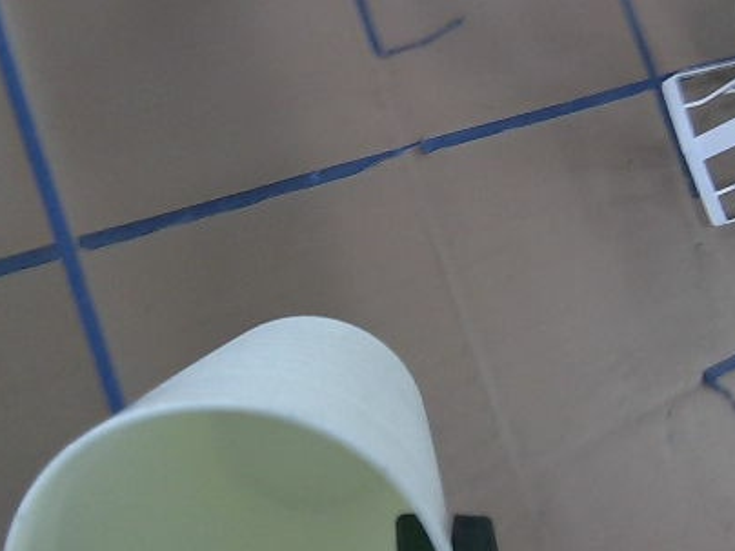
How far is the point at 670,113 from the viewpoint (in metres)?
0.714

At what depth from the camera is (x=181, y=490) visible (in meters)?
0.201

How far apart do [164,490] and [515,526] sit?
0.436 meters

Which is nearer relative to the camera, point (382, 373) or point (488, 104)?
point (382, 373)

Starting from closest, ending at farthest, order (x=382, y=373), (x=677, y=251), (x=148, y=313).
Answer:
(x=382, y=373) → (x=148, y=313) → (x=677, y=251)

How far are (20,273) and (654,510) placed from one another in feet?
1.552

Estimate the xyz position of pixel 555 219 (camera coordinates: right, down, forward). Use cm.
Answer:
(14.6, -4.4, 65.1)

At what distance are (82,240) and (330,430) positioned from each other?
1.389 ft

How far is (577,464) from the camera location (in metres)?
0.615

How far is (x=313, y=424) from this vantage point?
137 mm

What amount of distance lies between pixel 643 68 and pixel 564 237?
181mm

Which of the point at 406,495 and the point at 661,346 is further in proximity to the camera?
the point at 661,346

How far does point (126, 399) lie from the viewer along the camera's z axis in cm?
51.2

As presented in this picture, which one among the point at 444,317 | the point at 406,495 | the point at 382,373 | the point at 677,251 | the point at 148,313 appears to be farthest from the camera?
the point at 677,251

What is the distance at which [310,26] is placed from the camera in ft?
1.989

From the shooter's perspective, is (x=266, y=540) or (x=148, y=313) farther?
(x=148, y=313)

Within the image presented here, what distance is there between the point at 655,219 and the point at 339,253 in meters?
0.279

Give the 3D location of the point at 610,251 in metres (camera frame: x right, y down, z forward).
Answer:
(0.192, -0.019, 0.663)

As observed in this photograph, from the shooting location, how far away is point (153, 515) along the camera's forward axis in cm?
19.1

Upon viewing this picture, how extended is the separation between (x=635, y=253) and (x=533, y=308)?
0.109 m

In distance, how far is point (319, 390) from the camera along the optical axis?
0.500 ft

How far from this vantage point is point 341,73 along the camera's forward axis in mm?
608

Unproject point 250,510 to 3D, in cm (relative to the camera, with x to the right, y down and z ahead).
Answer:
(-2.9, 5.8, 21.0)
